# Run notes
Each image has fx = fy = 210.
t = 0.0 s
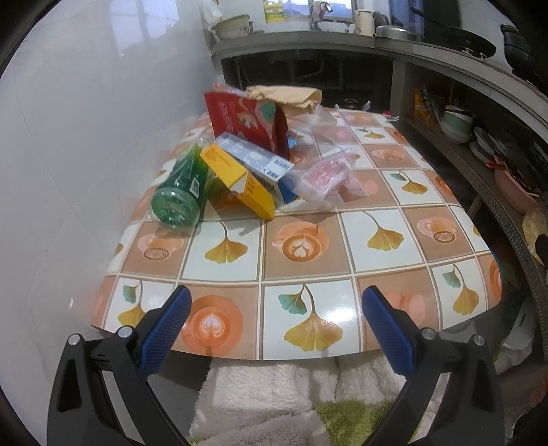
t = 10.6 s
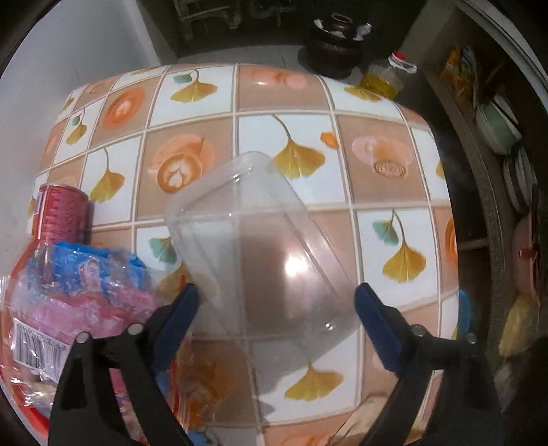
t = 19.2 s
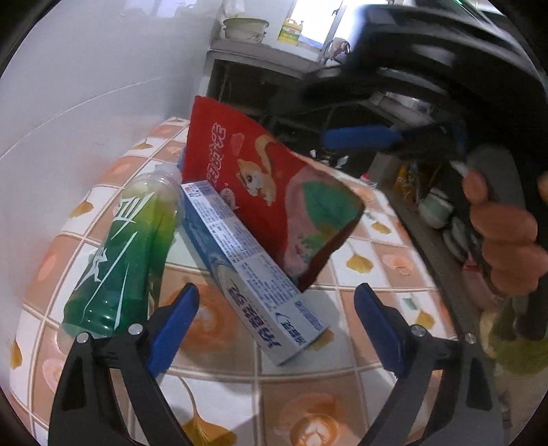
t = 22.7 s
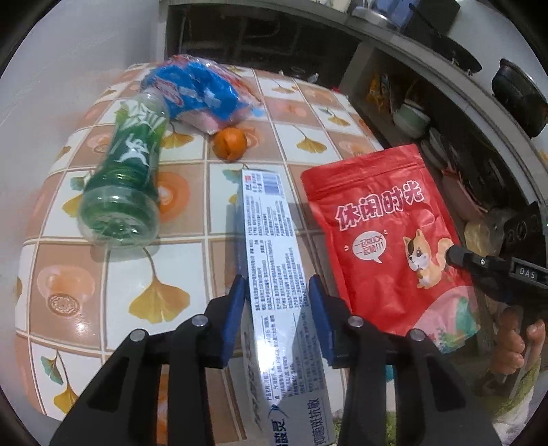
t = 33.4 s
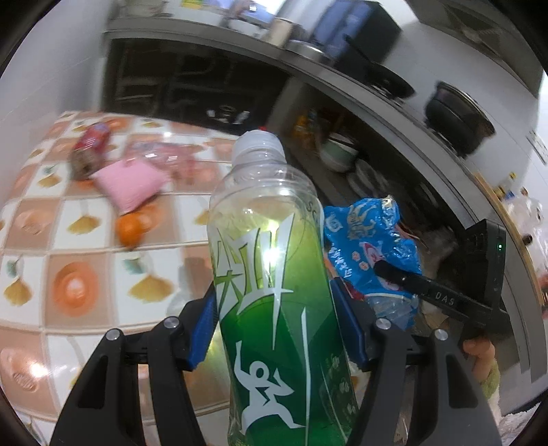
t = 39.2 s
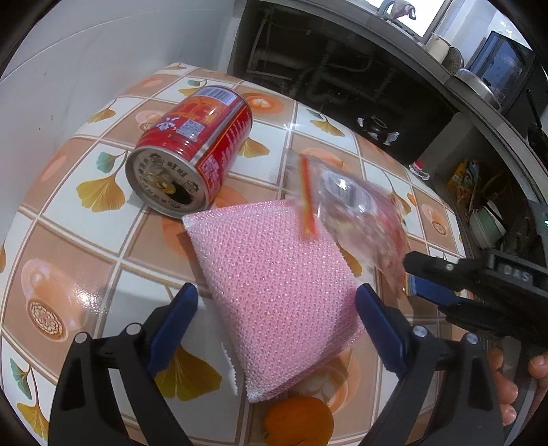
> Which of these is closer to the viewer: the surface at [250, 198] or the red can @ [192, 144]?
The red can @ [192, 144]
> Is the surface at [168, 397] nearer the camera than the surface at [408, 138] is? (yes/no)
Yes
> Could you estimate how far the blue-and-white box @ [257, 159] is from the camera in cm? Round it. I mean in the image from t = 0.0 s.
Roughly 29 cm
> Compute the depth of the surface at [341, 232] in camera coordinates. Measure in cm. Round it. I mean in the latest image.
Roughly 14 cm
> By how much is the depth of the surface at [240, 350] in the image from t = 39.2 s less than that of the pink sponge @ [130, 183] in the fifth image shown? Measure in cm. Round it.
15 cm
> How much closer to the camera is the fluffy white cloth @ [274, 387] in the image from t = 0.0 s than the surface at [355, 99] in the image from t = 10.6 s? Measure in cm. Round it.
3 cm
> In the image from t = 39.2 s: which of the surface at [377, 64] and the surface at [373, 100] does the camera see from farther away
The surface at [373, 100]
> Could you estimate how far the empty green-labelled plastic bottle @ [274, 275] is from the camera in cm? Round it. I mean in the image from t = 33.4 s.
Roughly 9 cm
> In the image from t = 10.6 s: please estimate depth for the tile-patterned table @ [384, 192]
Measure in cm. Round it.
Roughly 17 cm
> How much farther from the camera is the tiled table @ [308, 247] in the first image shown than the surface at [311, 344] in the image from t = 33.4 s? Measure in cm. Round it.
16 cm
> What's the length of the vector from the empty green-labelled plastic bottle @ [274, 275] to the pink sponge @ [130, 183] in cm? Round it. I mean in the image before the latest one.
Roughly 26 cm
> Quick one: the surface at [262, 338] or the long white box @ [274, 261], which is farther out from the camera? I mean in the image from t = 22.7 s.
The long white box @ [274, 261]
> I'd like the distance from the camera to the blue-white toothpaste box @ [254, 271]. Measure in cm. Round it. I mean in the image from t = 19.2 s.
Roughly 16 cm
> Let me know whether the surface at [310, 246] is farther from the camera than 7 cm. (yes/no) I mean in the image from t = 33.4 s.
Yes
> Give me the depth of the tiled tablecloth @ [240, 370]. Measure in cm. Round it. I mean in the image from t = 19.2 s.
Roughly 14 cm
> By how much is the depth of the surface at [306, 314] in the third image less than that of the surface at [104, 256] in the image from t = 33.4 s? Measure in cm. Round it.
5 cm
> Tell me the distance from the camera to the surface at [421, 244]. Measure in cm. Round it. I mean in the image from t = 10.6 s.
Roughly 17 cm
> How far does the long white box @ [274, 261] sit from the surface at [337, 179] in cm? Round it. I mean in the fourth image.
Roughly 10 cm
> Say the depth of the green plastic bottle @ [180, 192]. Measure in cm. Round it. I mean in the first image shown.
Roughly 24 cm
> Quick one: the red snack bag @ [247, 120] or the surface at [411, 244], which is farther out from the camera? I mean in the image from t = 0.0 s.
The red snack bag @ [247, 120]
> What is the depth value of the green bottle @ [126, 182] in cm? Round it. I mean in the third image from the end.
Roughly 11 cm
